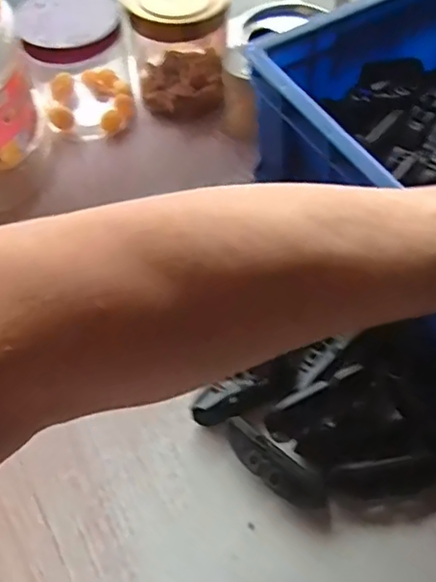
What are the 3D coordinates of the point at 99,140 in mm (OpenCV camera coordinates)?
(-106, -134, 523)

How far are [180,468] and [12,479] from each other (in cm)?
10.0

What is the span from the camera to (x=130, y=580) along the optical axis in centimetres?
34.8

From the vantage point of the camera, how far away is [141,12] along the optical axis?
448 mm

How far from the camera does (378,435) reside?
374mm

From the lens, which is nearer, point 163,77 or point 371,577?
point 371,577

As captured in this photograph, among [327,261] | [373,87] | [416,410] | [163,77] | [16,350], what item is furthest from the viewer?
[163,77]

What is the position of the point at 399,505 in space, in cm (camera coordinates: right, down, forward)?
(10.6, 12.3, 36.1)

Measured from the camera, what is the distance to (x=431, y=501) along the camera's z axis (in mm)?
363

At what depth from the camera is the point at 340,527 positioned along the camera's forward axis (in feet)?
1.176

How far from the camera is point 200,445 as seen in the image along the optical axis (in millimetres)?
385

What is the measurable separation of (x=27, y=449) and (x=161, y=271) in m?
0.222

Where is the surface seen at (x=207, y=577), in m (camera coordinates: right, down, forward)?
(-0.005, 0.156, 0.348)

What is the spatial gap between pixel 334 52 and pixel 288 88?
0.083 metres

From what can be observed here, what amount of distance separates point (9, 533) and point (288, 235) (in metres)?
0.257

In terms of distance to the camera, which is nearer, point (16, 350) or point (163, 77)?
point (16, 350)

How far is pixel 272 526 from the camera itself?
14.14 inches

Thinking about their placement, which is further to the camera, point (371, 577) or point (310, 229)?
point (371, 577)

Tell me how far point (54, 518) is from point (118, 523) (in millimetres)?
38

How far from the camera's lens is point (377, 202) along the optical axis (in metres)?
0.236

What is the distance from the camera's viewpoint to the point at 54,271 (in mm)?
201

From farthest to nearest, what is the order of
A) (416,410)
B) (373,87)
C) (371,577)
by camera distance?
1. (373,87)
2. (416,410)
3. (371,577)

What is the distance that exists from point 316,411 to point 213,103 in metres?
0.291
